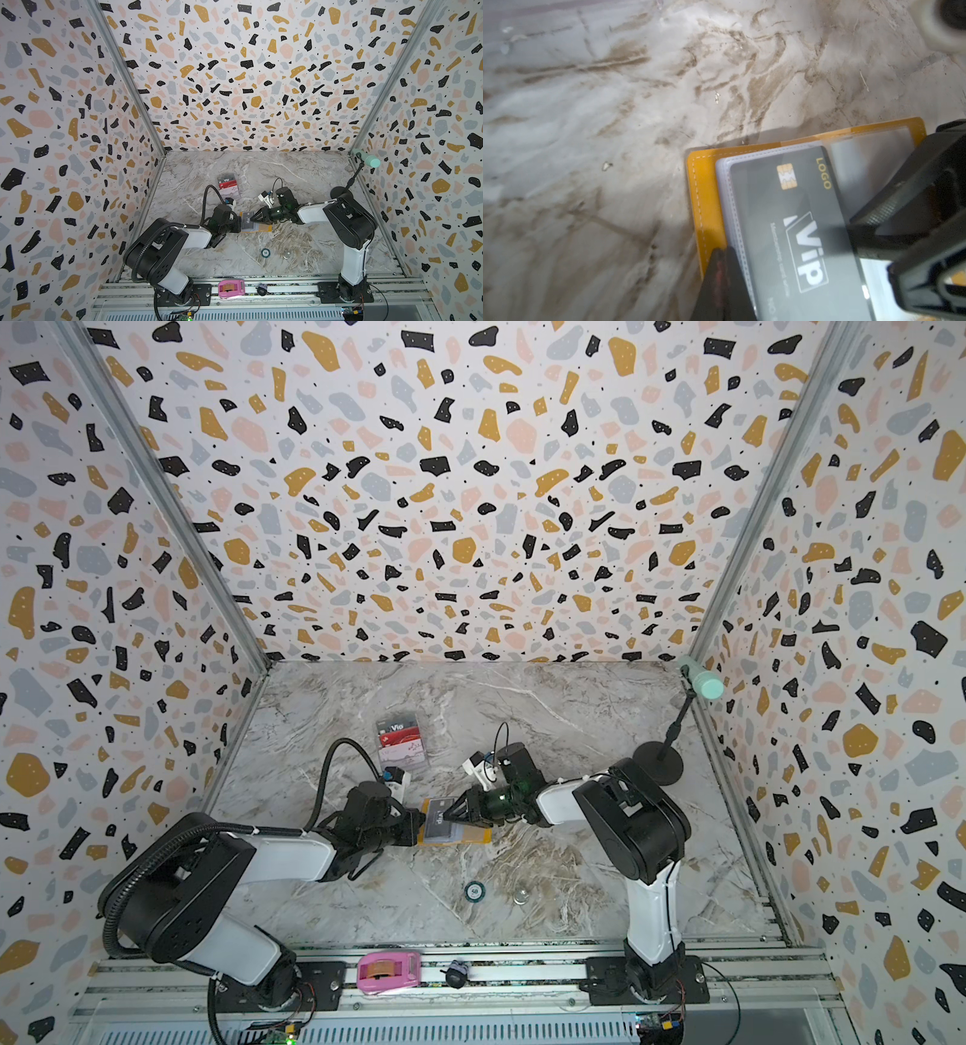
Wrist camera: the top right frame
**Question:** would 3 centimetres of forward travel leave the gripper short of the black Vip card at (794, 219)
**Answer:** no

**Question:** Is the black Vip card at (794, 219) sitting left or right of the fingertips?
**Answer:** right

